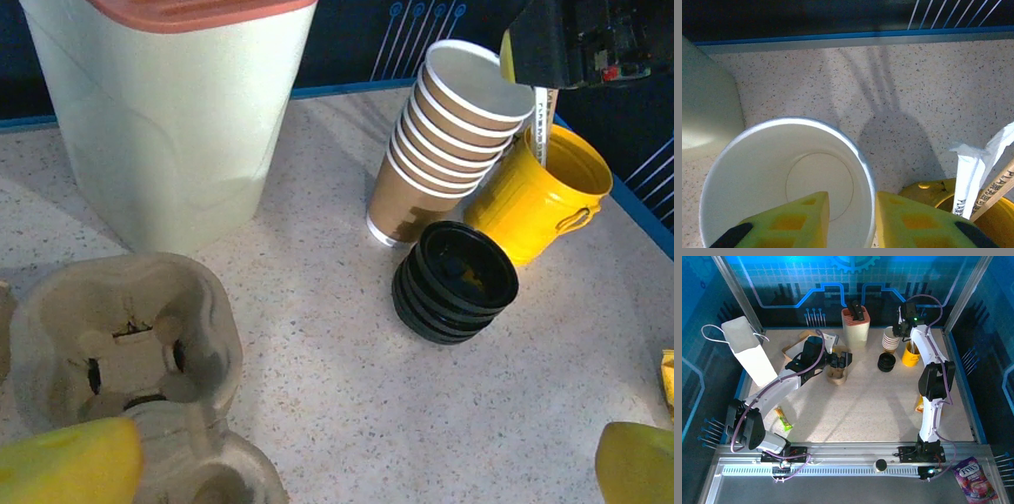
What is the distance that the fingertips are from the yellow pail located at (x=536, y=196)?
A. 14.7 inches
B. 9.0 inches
A
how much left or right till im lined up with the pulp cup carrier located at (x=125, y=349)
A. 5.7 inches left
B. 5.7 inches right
A
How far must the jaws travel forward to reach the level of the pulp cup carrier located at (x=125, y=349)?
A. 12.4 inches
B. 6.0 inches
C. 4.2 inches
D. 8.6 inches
B
